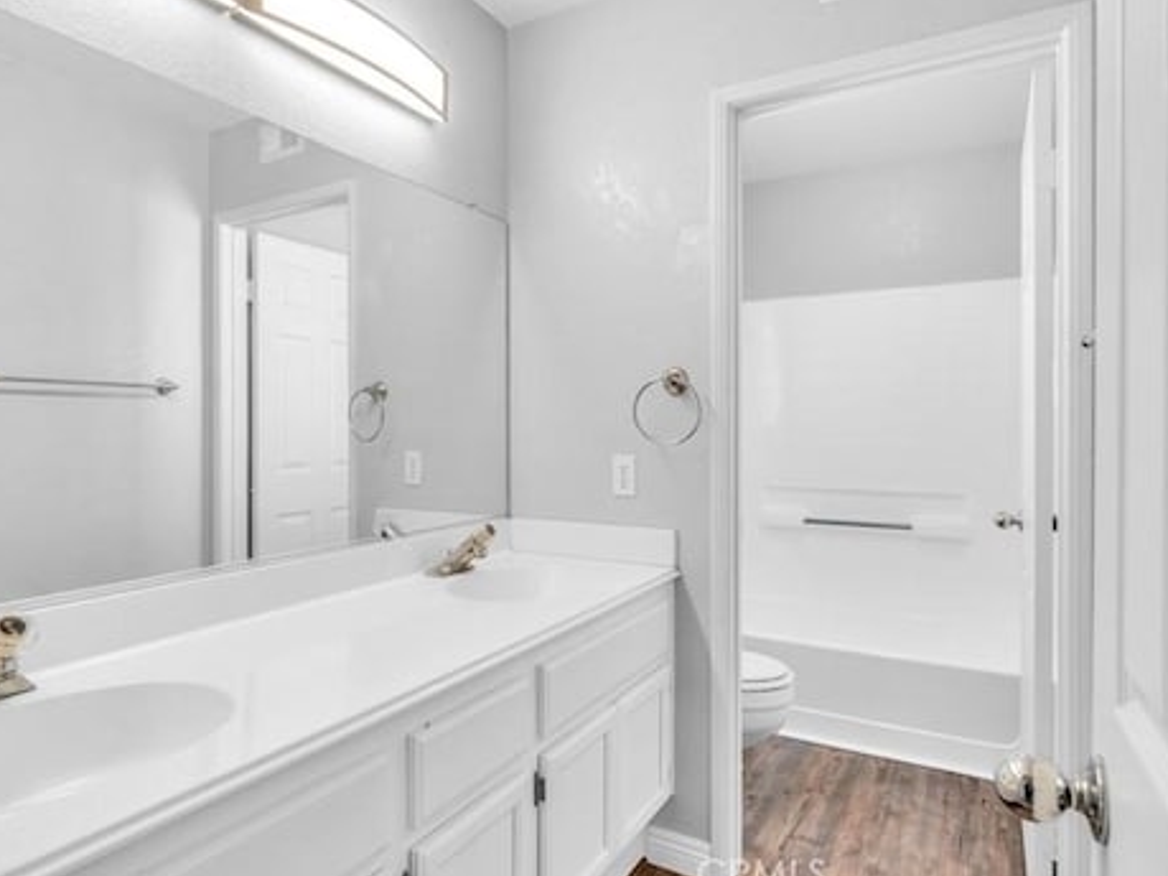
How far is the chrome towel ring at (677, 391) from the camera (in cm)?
209.4
